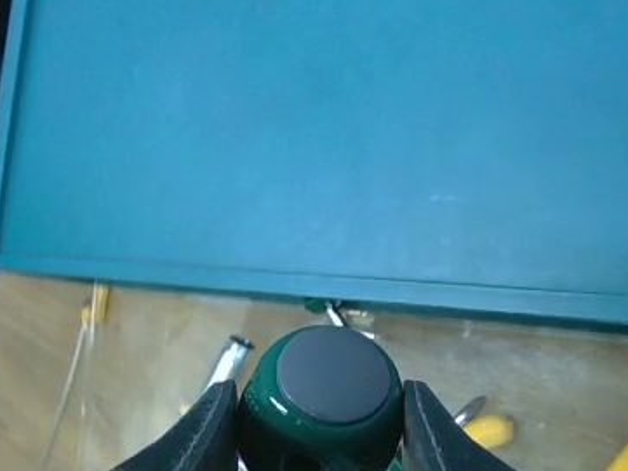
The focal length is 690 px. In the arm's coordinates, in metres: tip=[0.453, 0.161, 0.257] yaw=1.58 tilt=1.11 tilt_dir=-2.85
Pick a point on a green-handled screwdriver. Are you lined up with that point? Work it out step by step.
Green-handled screwdriver: pixel (317, 383)
Spot straight below the gripper: (323, 397)
Offset right in the picture ≈ 0.008 m
Offset up in the picture ≈ 0.002 m
Picture right, in the arm's axes = (cos(yaw), sin(yaw)) = (cos(1.58), sin(1.58)) = (-0.009, 1.000)
Picture up, in the arm's axes = (-sin(yaw), cos(yaw)) = (-1.000, -0.009)
Move = offset right * picture right + offset up * picture up = 0.008 * (-0.009, 1.000) + 0.002 * (-1.000, -0.009) = (-0.002, 0.008) m
New position = tip + move = (0.453, 0.161) + (-0.002, 0.008) = (0.451, 0.169) m
Length of the move = sqrt((-0.002)^2 + 0.008^2) = 0.008 m
Lined up (within 0.02 m)? 0.008 < 0.02, so yes
